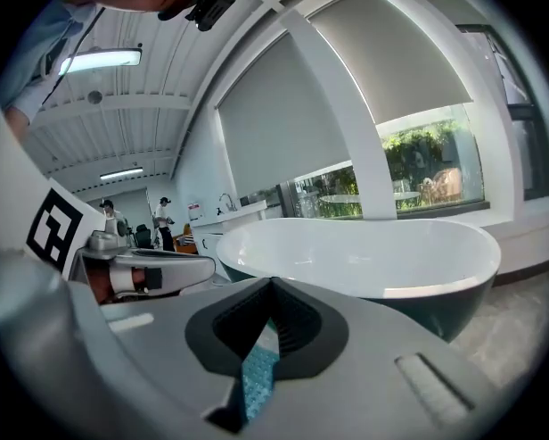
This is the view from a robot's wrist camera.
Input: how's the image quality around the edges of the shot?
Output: dark corners, fisheye distortion
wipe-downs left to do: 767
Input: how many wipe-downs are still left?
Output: there are 767 wipe-downs left to do.
Input: depth from camera for the spot at <163, 135>
Answer in centimetres. Answer in a sentence.
Output: From the lens, the spot at <163, 135> is about 226 centimeters away.
Input: quick q: the spot at <178, 160> under 100 centimeters from the cam? (Y/N)
Output: N.
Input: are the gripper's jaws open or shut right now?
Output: they look partly open, with a gap between them.
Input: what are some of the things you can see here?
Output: bathtub, window blinds, people, ceiling lights, gripper, plants outside
Input: How far does the camera sit from the tub located at <371, 257> in centimetres? Answer in a sentence.
Output: The range from the camera to the tub located at <371, 257> is 70 centimeters.
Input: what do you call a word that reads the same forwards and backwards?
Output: it's called a palindrome.
Input: What depth would a depth sensor at the camera report for the spot at <307, 214> in centimetres? Answer in a sentence.
Output: The camera is separated from the spot at <307, 214> by 148 centimeters.
